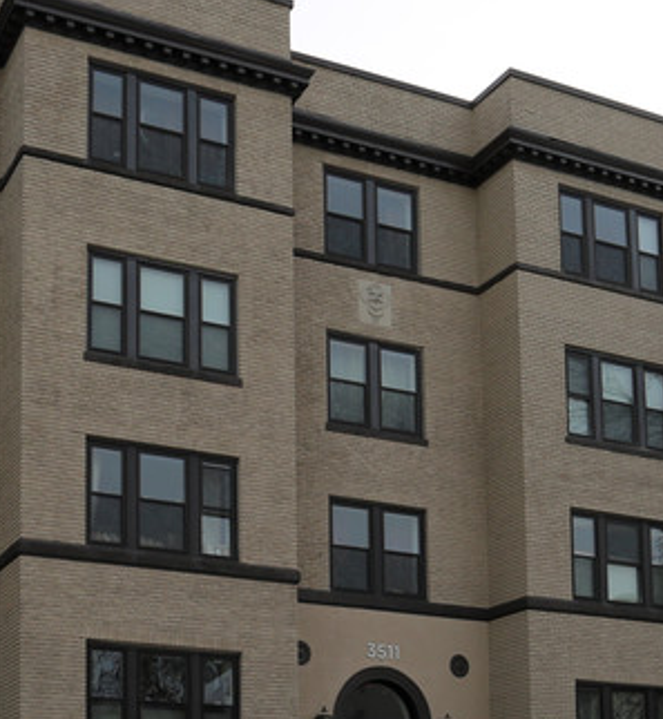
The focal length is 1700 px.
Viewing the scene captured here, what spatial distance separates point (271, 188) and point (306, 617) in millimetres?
6822

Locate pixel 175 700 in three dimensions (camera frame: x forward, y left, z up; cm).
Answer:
(2448, 228, -495)

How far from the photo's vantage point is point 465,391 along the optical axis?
29.6 m

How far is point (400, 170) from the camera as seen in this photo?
29965mm

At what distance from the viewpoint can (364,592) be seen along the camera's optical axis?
2765 centimetres

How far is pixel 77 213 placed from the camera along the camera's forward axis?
83.3 ft

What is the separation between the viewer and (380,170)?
29742 mm

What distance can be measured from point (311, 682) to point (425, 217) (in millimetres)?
8504

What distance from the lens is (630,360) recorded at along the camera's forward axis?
30286mm

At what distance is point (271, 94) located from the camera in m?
27.7

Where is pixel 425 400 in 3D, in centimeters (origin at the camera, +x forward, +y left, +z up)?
(2906, -160, -71)

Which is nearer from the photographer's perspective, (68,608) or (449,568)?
(68,608)

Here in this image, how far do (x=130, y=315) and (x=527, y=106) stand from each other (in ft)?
29.1

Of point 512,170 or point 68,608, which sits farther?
point 512,170

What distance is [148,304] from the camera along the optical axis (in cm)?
2585

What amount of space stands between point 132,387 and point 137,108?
14.4 feet

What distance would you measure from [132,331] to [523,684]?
28.3 ft

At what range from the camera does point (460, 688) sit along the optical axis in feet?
92.2

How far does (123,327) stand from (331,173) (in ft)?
18.4

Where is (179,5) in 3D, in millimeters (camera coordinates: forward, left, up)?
(27037, 2366, 5488)
